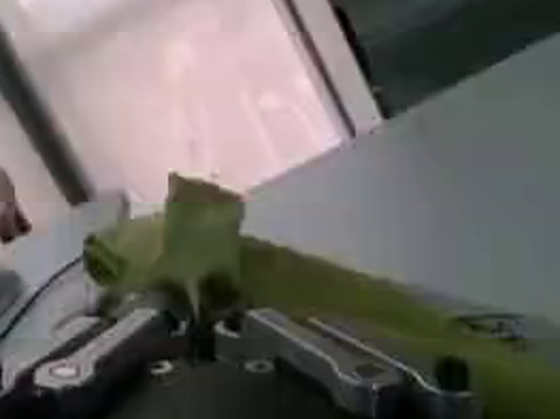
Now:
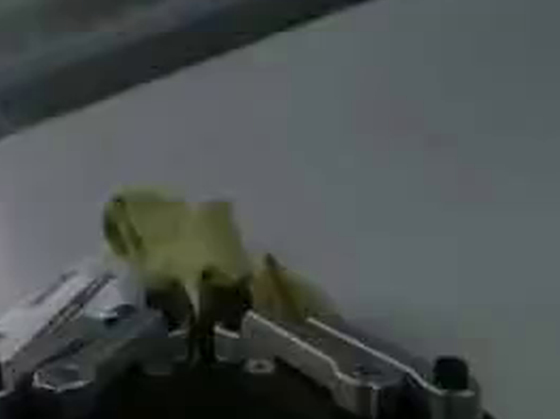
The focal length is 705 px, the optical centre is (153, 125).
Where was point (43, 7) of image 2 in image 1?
out of view
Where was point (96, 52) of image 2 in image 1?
out of view
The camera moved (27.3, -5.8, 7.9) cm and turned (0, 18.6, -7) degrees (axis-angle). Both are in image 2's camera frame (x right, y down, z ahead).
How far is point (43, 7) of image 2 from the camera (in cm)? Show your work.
Same point in image 1: out of view, so can't triangulate
Estimated depth ≈ 142.7 cm
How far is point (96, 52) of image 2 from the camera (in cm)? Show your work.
Same point in image 1: out of view, so can't triangulate
Estimated depth ≈ 115.3 cm
